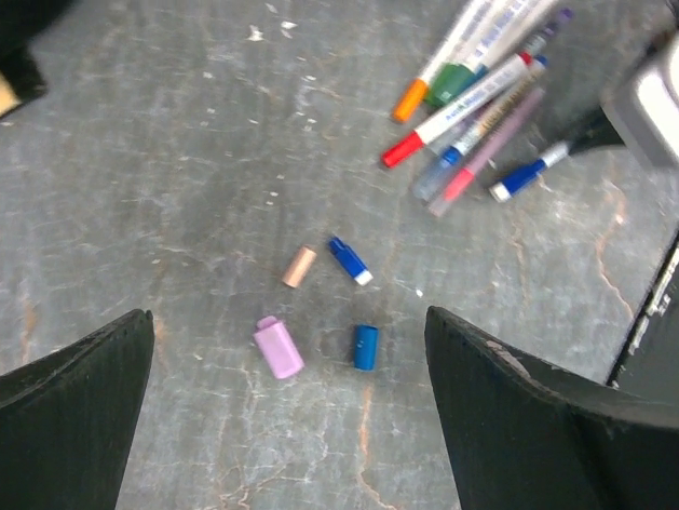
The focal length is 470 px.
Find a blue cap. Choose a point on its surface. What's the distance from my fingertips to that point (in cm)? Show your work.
Where the fingertips would meet: pixel (287, 319), depth ≈ 14.9 cm
Blue cap: pixel (367, 334), depth ≈ 34.1 cm
Ahead = object depth − fingertip depth = 34.1 − 14.9 = 19.2 cm
Right of the fingertips ≈ 5.6 cm
Down from the fingertips ≈ 3.5 cm
Straight-line distance = √(ahead² + right² + down²) = √(19.2² + 5.6² + 3.5²) = 20.3 cm
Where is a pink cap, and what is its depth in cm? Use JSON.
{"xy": [271, 337], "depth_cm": 33.7}
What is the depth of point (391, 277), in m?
0.352
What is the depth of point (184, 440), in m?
0.359
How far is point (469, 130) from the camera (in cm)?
33.7
